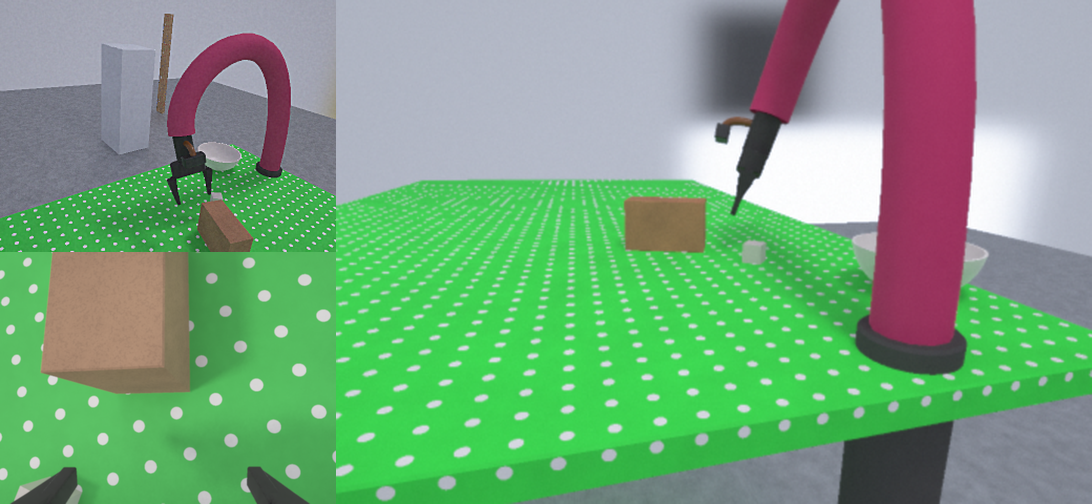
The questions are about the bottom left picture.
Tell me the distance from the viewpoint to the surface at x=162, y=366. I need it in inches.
Maybe 3.8 in.
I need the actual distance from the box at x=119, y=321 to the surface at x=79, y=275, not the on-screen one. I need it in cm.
My estimate is 3.1 cm.
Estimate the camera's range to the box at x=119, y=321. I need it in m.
The box at x=119, y=321 sits about 0.103 m away.
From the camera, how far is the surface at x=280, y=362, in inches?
Somewhere near 6.5 in.
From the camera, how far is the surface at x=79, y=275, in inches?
The camera is 4.4 in from the surface at x=79, y=275.
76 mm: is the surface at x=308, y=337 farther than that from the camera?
Yep.
